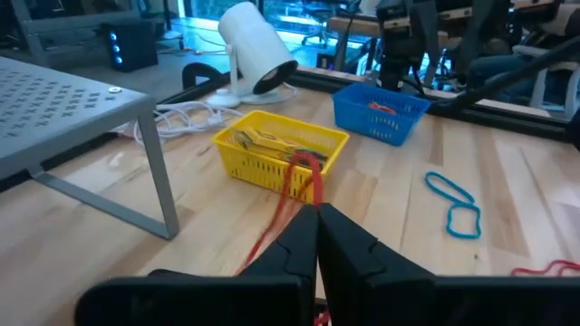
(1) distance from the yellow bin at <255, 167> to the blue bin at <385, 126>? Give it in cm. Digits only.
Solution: 25.0
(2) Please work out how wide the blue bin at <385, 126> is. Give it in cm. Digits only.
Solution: 14.1
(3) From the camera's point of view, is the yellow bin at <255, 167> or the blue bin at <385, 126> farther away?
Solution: blue bin
